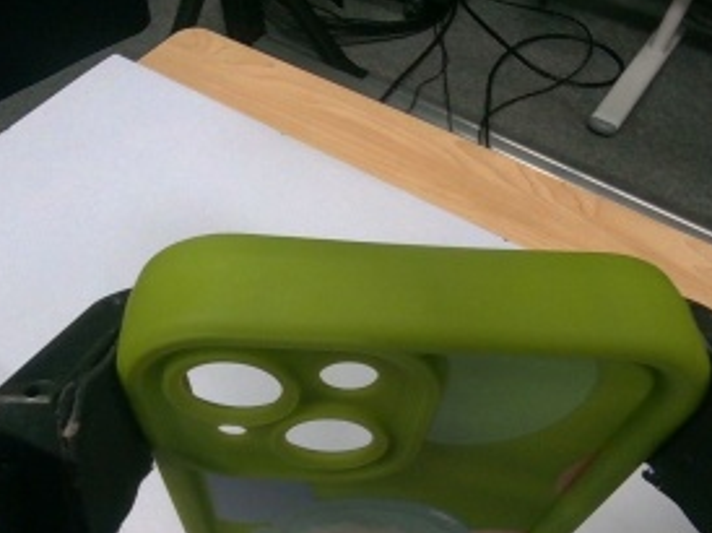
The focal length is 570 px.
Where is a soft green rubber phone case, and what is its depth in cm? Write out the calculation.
Location: (404, 401)
Edges: (139, 416), (687, 416)
Size in pixels = 687 - 139 = 548 px
Physical size ≈ 7.3 cm
Depth = focal length × physical size / size in pixels = 570 × 7.3 / 548 = 7.6 cm
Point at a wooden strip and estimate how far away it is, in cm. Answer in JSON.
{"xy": [541, 211], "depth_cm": 44.2}
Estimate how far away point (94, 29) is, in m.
1.31
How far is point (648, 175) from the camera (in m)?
1.29
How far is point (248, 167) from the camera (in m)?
0.45
